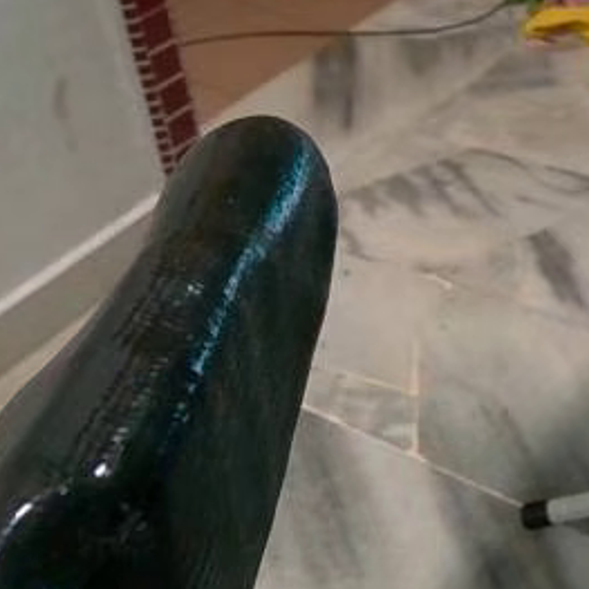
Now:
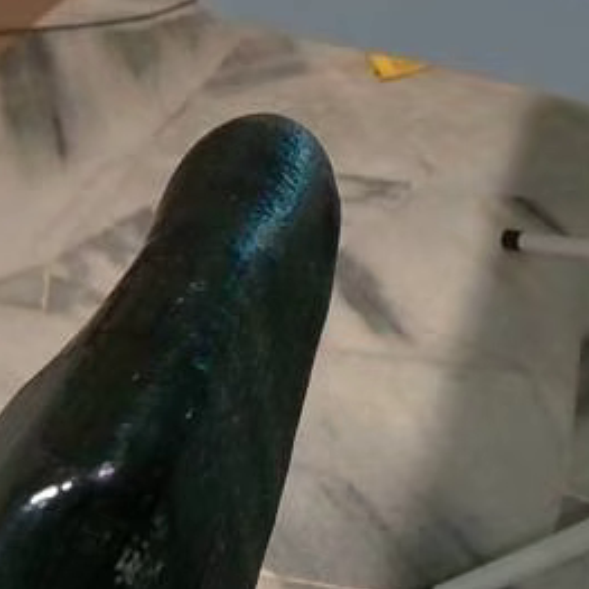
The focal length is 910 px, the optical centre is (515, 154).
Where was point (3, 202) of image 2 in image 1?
hidden
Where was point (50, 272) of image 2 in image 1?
hidden
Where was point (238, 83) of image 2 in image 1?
[496, 89]
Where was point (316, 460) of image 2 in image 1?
[481, 385]
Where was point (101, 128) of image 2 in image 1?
[381, 111]
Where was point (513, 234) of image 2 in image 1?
out of view
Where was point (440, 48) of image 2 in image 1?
out of view
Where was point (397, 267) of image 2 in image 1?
out of view
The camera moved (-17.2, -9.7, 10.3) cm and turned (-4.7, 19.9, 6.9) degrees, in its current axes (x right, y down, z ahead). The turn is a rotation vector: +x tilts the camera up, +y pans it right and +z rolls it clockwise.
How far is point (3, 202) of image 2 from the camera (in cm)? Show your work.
In image 1: hidden, so can't triangulate
Depth by eye ≈ 110.7 cm
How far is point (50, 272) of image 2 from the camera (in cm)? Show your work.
In image 1: hidden, so can't triangulate
Depth by eye ≈ 103.7 cm
